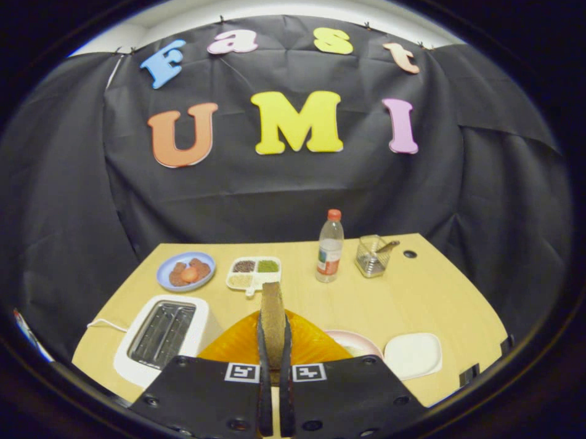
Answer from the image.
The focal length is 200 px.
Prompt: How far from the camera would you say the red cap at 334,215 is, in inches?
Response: 18.1 inches

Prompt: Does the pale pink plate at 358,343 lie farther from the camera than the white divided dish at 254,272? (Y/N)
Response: N

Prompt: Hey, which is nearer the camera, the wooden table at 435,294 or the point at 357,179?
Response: the wooden table at 435,294

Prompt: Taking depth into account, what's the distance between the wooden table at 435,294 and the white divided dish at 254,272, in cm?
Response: 53.9 centimeters

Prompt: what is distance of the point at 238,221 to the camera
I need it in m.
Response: 0.830 meters

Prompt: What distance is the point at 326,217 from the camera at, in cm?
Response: 85.5 centimeters

